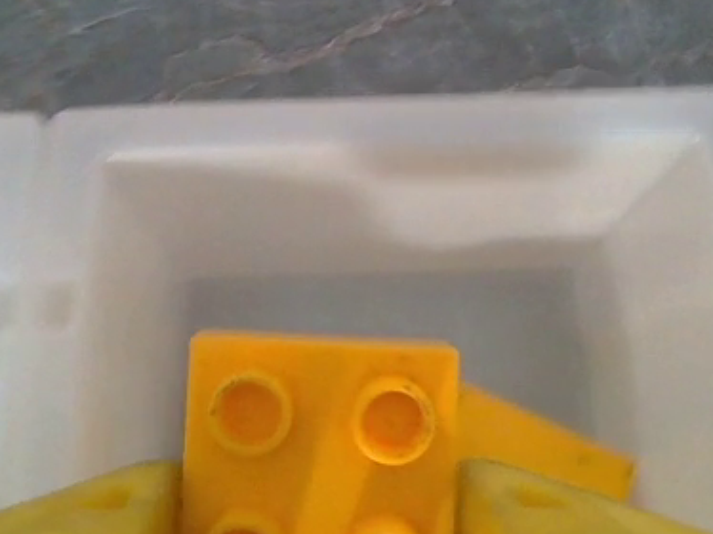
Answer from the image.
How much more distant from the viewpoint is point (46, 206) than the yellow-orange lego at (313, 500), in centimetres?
3.1 cm

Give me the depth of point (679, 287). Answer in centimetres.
13.6 cm

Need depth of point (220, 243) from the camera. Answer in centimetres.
16.1 cm

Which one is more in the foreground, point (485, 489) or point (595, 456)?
Point (485, 489)

